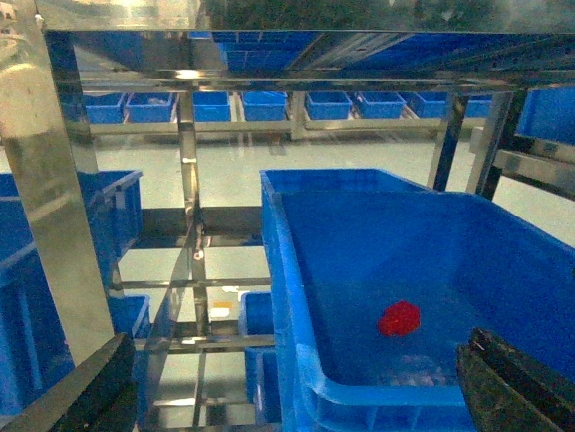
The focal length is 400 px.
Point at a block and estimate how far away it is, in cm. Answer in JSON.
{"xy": [400, 318], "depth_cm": 55.9}
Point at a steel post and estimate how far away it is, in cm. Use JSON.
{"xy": [38, 197], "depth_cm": 24.2}
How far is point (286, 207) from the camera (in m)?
0.643
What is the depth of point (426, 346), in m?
0.544
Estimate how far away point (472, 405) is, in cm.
9.7
